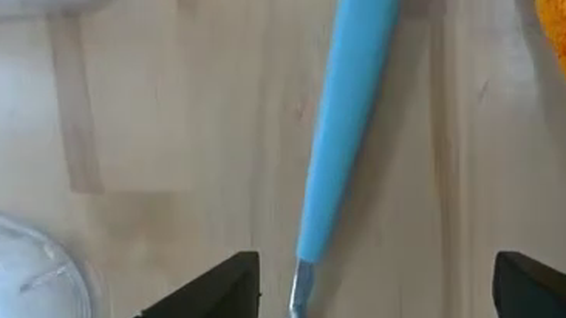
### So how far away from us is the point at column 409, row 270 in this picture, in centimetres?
Maybe 14.1 centimetres.

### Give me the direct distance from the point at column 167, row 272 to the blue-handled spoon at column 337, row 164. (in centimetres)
Roughly 6.8 centimetres.

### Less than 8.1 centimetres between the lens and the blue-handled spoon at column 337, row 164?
no

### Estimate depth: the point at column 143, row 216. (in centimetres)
I'd say 16.4 centimetres.

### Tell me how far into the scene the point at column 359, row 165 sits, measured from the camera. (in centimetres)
14.1 centimetres or so.

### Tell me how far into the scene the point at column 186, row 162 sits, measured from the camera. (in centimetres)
Somewhere near 15.7 centimetres.

